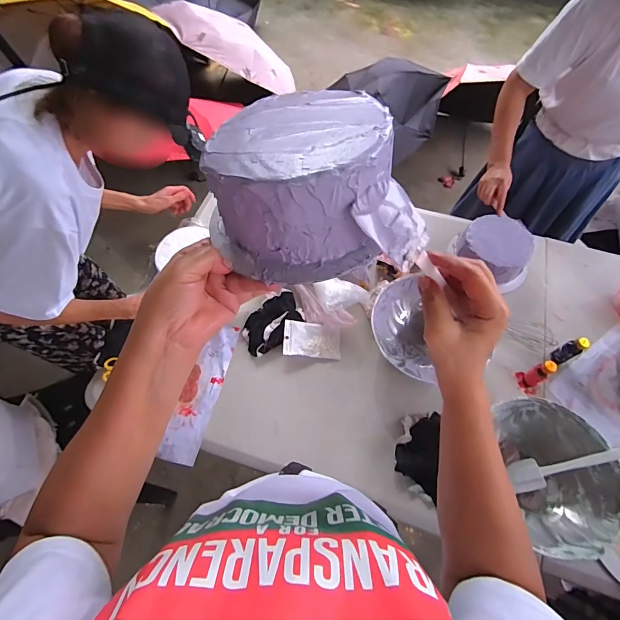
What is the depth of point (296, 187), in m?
0.28
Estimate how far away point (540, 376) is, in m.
0.73
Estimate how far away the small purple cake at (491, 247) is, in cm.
88.0
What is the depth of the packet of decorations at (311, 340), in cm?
81.4
